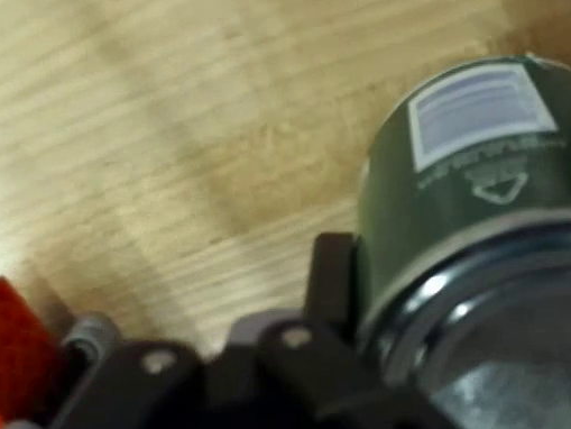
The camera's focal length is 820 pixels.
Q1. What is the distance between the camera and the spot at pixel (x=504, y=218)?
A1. 12.2 centimetres

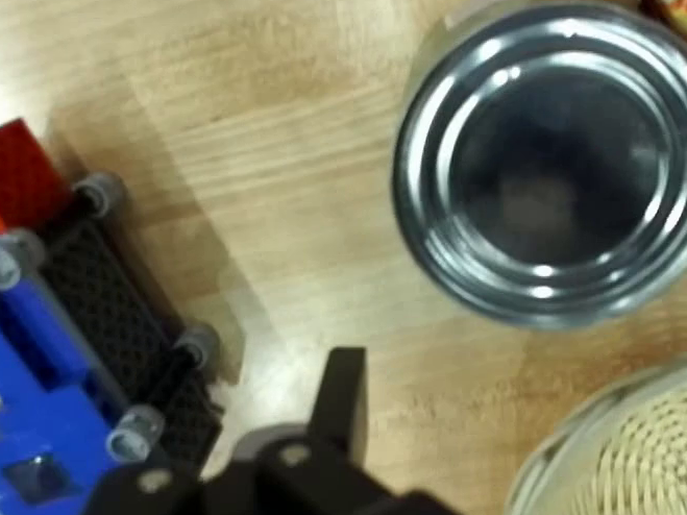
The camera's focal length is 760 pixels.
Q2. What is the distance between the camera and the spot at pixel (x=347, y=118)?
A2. 22.4 centimetres

